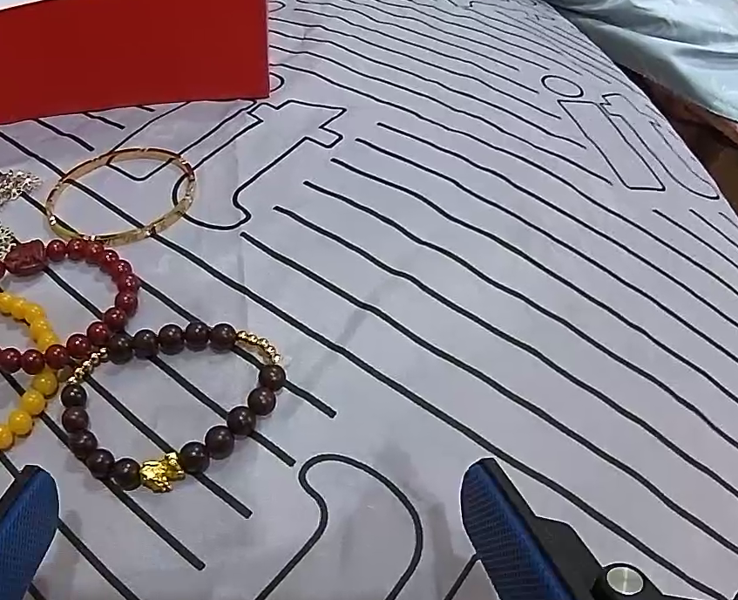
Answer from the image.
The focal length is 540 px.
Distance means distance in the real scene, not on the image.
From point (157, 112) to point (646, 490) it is 25.4 centimeters.
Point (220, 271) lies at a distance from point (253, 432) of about 6.1 centimeters.
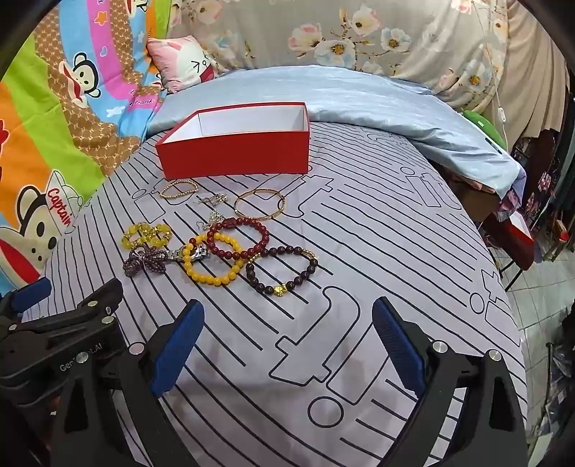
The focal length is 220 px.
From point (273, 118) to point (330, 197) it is 25.0 centimeters.
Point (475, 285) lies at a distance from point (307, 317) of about 19.5 centimeters.
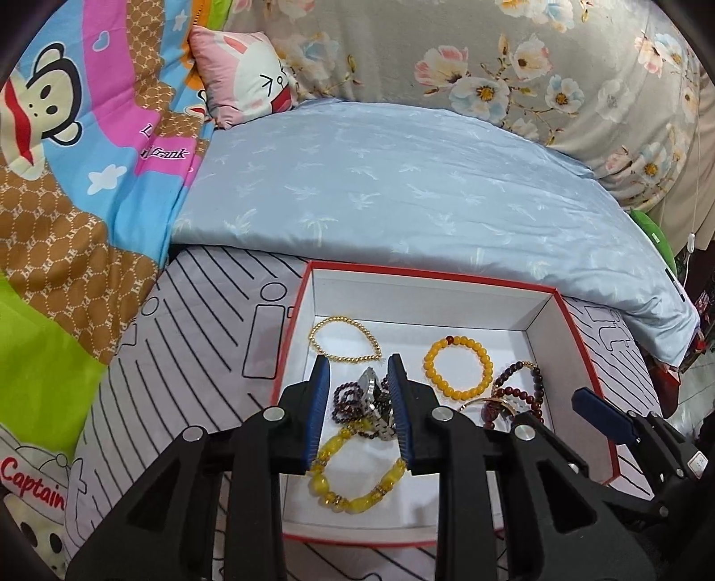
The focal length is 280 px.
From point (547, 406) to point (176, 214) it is 46.6 centimeters.
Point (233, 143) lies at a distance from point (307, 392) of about 58.3 centimeters.
